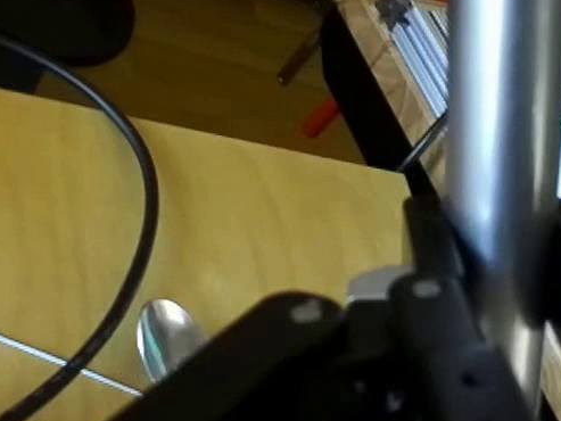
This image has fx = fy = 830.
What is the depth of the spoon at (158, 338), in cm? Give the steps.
True size ≈ 2.9 cm
Edges: (140, 355), (187, 312)
Apparent size = √((187 - 140)² + (355 - 312)²) = 64 px
Depth = focal length · true size / apparent size = 830 · 2.9 / 64 = 37.6 cm
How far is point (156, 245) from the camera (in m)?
0.447
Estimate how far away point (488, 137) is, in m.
0.143
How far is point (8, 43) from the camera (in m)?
0.473
